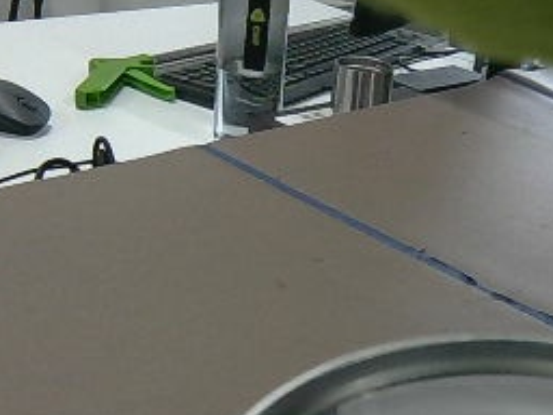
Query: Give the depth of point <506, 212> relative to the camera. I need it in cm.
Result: I'd say 72.2 cm.
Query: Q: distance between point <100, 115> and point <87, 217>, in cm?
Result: Estimated: 48.4 cm.
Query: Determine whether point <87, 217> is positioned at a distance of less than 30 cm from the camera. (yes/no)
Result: No.
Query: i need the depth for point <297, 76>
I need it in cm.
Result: That's 129.2 cm.
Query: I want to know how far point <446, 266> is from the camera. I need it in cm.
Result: That's 63.3 cm.
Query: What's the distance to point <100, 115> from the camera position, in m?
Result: Maybe 1.127 m.
